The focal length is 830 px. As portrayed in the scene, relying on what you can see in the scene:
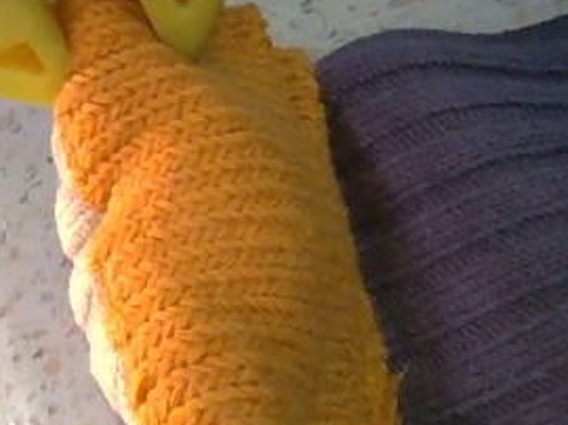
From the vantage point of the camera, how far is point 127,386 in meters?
0.08

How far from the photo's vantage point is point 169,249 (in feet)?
0.29

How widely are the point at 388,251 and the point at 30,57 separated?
57mm

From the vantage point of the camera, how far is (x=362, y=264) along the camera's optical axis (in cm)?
12.1

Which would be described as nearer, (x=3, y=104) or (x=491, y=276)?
(x=491, y=276)

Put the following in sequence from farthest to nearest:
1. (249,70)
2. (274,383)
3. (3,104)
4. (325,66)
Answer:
1. (3,104)
2. (325,66)
3. (249,70)
4. (274,383)

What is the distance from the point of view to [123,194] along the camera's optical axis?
0.307ft

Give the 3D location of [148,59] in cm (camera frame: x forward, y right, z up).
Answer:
(9.7, -1.6, 1.8)

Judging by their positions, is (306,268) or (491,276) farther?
(491,276)

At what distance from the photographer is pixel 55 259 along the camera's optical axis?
0.479 ft

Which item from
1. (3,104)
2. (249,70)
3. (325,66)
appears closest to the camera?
(249,70)

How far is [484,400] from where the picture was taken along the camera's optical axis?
0.11 m

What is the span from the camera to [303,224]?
0.310 ft

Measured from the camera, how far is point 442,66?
0.422 ft

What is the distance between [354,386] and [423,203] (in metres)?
0.04

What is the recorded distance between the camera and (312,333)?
0.293 ft

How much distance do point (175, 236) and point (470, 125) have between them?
2.15 inches

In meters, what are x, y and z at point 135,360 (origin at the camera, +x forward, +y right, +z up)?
(0.083, -0.015, -0.015)

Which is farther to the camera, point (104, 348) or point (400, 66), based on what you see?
point (400, 66)

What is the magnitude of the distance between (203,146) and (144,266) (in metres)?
0.02

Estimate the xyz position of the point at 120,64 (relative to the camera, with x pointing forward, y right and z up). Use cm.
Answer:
(9.6, -1.9, 1.7)

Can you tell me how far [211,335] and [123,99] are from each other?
31 millimetres
